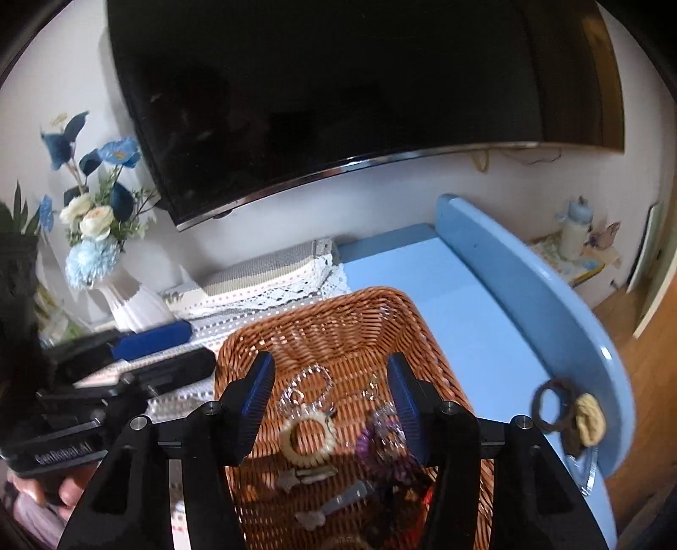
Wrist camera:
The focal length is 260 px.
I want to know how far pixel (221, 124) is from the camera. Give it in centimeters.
around 21.7 cm
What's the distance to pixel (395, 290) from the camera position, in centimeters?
around 25.3 cm
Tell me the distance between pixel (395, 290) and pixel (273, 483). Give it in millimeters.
around 214 mm
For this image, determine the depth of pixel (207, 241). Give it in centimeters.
around 41.0 cm
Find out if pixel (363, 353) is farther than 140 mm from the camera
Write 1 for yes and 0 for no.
1
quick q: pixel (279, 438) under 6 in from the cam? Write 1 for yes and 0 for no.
0
